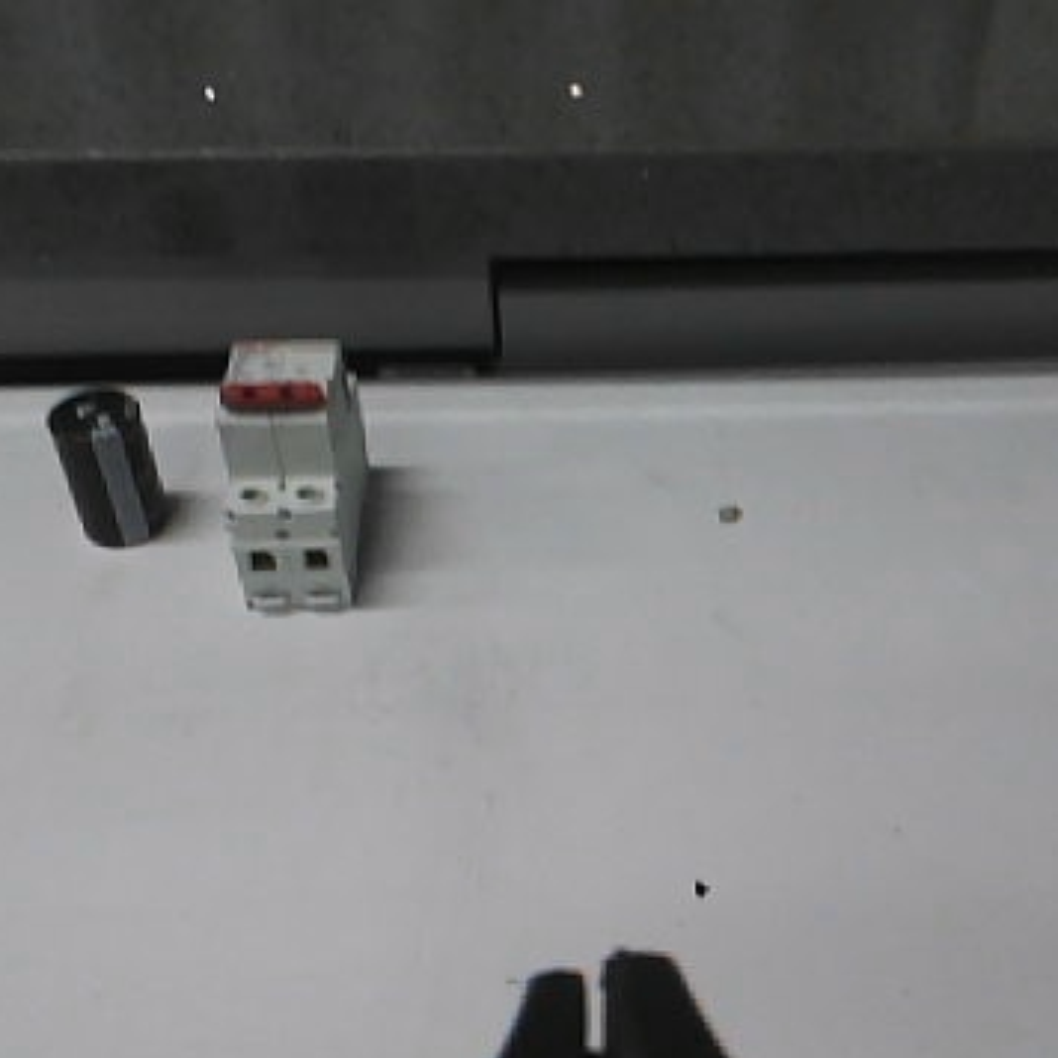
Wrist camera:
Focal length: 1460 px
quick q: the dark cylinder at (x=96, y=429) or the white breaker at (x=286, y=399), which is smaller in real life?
dark cylinder
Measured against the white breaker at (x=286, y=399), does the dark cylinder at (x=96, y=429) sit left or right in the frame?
left
